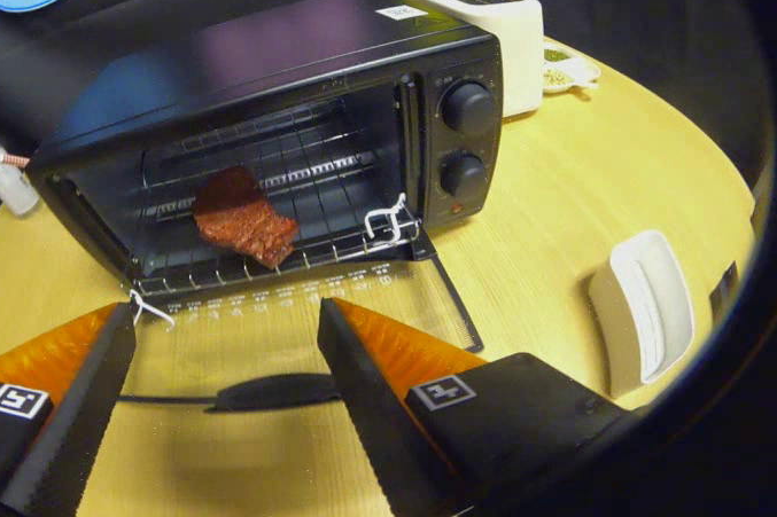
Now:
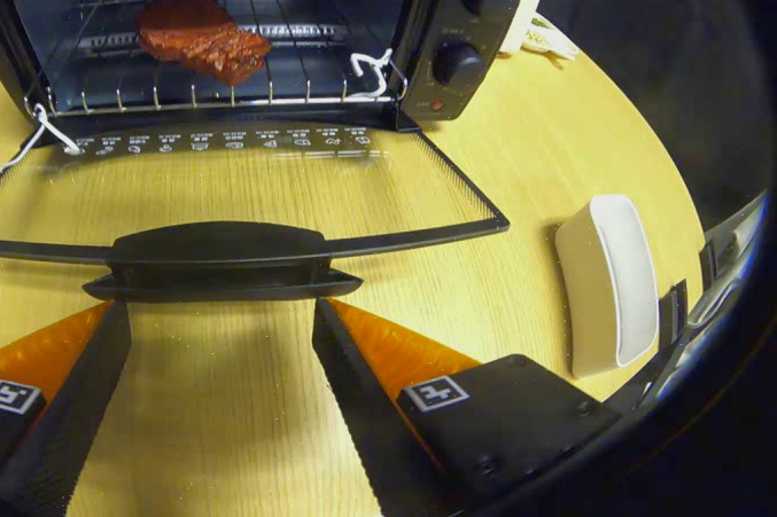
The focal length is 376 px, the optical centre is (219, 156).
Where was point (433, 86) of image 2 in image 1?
[446, 198]
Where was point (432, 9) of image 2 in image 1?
[423, 139]
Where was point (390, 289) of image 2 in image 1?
hidden
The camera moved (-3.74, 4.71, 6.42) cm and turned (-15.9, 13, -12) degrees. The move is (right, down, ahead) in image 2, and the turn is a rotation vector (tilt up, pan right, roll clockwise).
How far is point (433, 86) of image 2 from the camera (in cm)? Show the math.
Match in image 1: (446, 198)
Lens distortion: too large to triangulate
Depth by eye ≈ 23.2 cm
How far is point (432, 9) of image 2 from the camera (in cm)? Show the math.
Match in image 1: (423, 139)
Lens distortion: too large to triangulate
Depth by eye ≈ 18.5 cm
